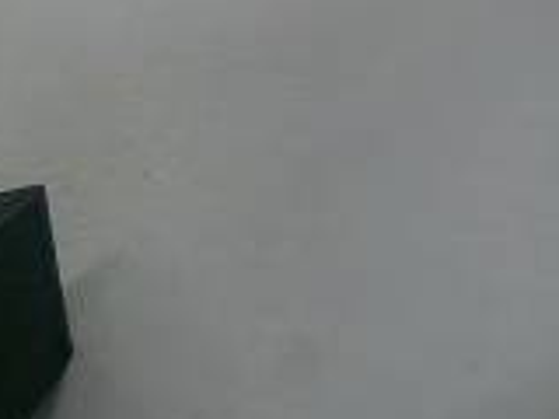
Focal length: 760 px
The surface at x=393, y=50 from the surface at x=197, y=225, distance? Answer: 0.041 meters
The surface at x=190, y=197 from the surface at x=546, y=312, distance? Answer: 0.051 meters
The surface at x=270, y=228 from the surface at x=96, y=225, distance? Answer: 0.024 meters
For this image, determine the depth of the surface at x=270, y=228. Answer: 0.104 meters
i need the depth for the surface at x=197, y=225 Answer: 0.106 meters
